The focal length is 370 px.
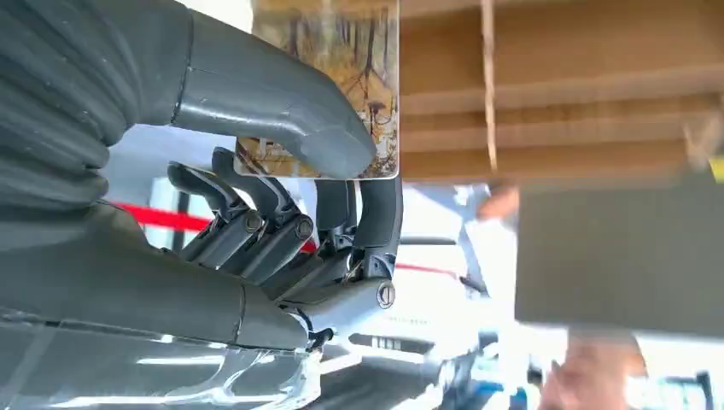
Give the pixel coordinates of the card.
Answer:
(341, 51)

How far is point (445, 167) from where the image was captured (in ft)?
0.829

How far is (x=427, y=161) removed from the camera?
0.257m

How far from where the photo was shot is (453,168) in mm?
251
